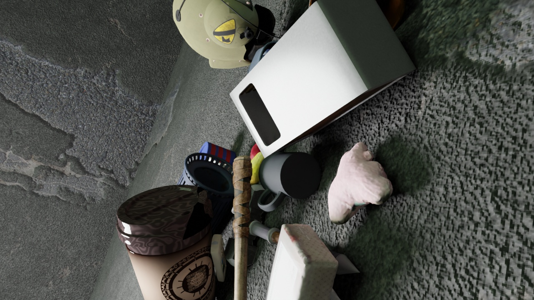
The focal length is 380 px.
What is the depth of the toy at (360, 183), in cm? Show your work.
Edges: (328, 216), (391, 183)
Physical size parallel to the image plane ≈ 8.7 cm
Size in the image = √((391 - 328)² + (216 - 183)²) = 71 px
Depth = focal length × physical size / size in the image = 380 × 8.7 / 71 = 46.6 cm
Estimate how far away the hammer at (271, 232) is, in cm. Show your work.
Edges: (252, 184), (358, 272)
Physical size parallel to the image plane ≈ 20.9 cm
Size in the image = √((358 - 252)² + (272 - 184)²) = 138 px
Depth = focal length × physical size / size in the image = 380 × 20.9 / 138 = 57.6 cm
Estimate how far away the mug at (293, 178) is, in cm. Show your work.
Edges: (258, 178), (321, 178)
Physical size parallel to the image plane ≈ 9.8 cm
Size in the image = 321 - 258 = 63 px
Depth = focal length × physical size / size in the image = 380 × 9.8 / 63 = 59.1 cm
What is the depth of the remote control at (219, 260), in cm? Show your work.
Edges: (215, 234), (221, 281)
Physical size parallel to the image plane ≈ 9.1 cm
Size in the image = √((221 - 215)² + (281 - 234)²) = 47 px
Depth = focal length × physical size / size in the image = 380 × 9.1 / 47 = 73.6 cm
